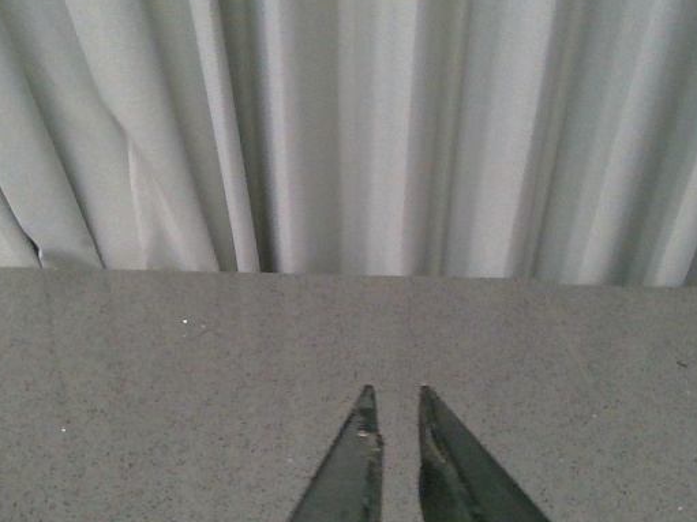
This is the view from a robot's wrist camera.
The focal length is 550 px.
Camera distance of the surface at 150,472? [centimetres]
42.2 centimetres.
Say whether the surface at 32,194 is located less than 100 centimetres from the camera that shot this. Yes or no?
Yes.
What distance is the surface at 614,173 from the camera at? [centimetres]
62.5 centimetres.
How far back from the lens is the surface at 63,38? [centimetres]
57.4 centimetres.
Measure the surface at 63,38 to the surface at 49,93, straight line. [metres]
0.067 metres.
